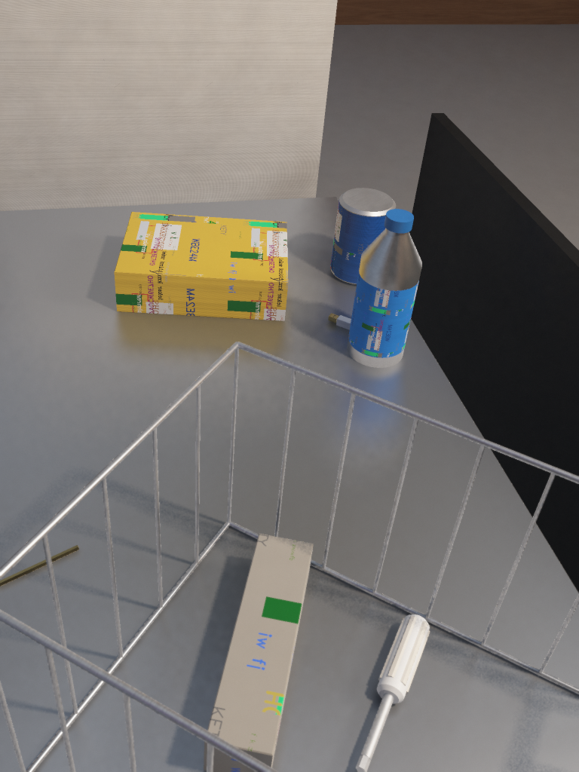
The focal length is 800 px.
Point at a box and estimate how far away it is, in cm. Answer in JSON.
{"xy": [203, 267], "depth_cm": 97.6}
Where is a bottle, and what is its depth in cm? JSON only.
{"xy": [385, 294], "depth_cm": 88.0}
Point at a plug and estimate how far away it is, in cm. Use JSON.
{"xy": [340, 320], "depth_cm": 99.7}
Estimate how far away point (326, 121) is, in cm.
311.4
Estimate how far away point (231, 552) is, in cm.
72.1
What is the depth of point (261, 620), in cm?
62.0
